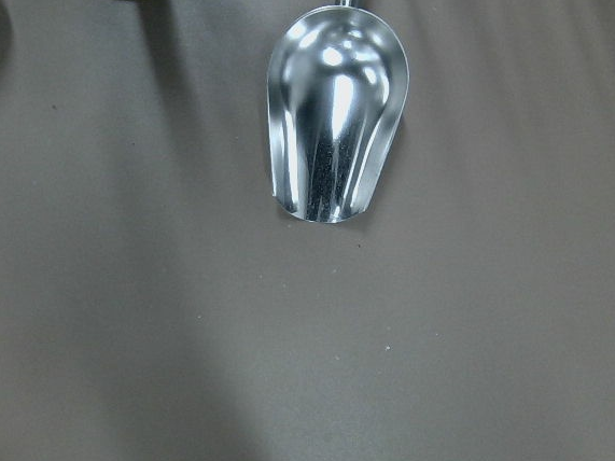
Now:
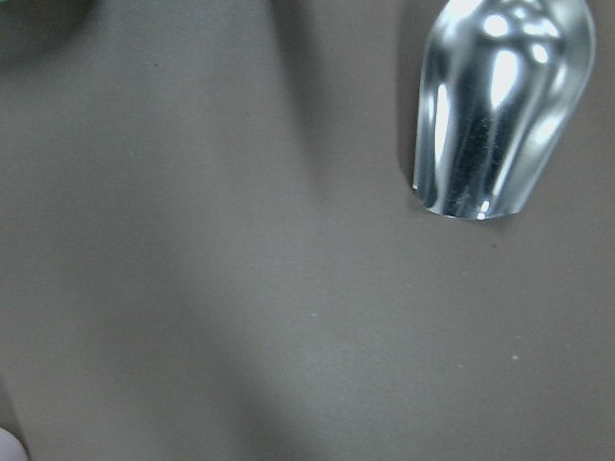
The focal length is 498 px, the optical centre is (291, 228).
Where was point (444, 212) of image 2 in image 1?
[306, 217]
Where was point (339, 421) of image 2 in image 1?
[228, 416]
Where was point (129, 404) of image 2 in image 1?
[35, 407]
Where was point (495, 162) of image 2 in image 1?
[344, 170]
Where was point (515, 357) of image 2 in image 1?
[387, 347]
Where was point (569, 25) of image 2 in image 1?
[387, 49]
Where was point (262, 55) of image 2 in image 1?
[144, 94]
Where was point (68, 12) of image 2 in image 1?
out of view
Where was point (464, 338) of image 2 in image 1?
[339, 332]
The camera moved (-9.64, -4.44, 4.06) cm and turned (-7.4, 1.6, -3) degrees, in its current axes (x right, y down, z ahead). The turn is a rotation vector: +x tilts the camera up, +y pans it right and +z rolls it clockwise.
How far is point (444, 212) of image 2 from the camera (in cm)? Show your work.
Same point in image 1: (306, 217)
Lens distortion: small
Without the rotation = (306, 217) rotated by (7.4, -1.6, 3) degrees = (294, 153)
Parallax in x = 294 − 444 = -150 px
Pixels from centre = 294 − 291 = 3 px
Depth = (focal length × move right − pixels from centre × move ahead) ÷ parallax = (498 × (-9.64) − 3 × 4.06) ÷ (-150) = (-4800.72 − 12.18) ÷ (-150) = -4812.9 ÷ (-150) = 32.1 cm
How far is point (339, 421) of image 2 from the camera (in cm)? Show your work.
Same point in image 1: (228, 416)
Lens distortion: small
Without the rotation = (228, 416) rotated by (7.4, -1.6, 3) degrees = (209, 342)
Parallax in x = 209 − 339 = -130 px
Pixels from centre = 209 − 291 = -82 px
Depth = (focal length × move right − pixels from centre × move ahead) ÷ parallax = (498 × (-9.64) − (-82) × 4.06) ÷ (-130) = (-4800.72 − (-332.92)) ÷ (-130) = -4467.8 ÷ (-130) = 34.4 cm
